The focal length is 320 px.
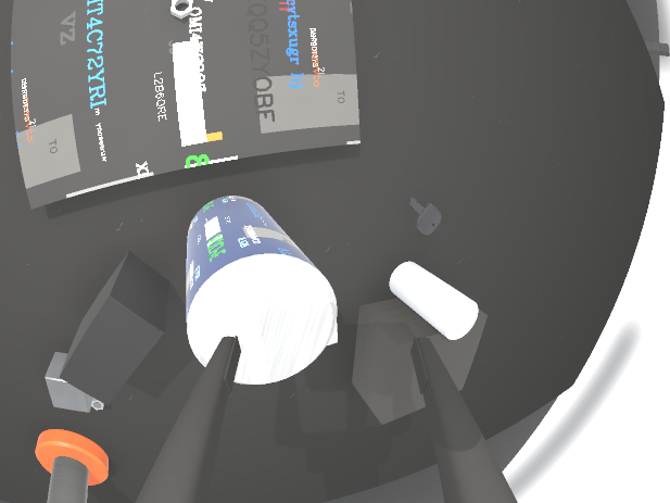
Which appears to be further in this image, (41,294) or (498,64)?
(498,64)

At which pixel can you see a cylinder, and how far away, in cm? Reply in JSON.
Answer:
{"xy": [434, 300], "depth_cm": 25.2}

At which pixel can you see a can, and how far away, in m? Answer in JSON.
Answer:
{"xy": [254, 292], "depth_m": 0.118}

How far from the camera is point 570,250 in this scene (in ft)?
1.57

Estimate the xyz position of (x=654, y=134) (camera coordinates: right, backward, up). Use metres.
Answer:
(1.029, -0.610, 0.373)

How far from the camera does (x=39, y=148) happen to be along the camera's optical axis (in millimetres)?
132

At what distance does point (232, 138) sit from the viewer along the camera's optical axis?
186mm

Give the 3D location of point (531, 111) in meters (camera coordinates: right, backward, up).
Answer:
(0.241, -0.315, 0.171)

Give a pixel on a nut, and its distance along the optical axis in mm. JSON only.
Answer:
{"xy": [178, 1], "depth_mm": 134}

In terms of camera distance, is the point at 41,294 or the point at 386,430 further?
the point at 386,430

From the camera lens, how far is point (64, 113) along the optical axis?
13.3 cm

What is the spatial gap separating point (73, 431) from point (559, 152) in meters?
0.70

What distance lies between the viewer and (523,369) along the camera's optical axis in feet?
1.88

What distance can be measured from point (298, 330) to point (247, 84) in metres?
0.15

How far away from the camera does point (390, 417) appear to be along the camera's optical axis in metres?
0.28

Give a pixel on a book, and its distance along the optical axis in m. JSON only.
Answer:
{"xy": [175, 79], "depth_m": 0.157}

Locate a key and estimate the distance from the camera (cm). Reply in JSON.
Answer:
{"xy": [426, 216], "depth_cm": 29.4}

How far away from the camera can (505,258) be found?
1.257 ft

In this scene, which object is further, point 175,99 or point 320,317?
point 175,99

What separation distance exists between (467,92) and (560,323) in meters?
0.58

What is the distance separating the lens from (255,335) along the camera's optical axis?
12.4 centimetres

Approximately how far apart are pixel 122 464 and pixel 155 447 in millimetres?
62

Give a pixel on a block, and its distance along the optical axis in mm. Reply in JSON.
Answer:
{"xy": [63, 389], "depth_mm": 172}
